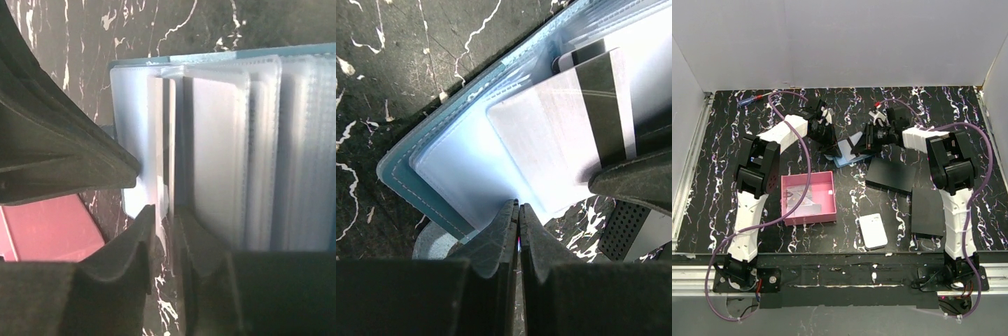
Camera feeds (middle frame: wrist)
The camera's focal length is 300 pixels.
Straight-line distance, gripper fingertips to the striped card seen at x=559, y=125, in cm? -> 4.8cm from the fingertips.
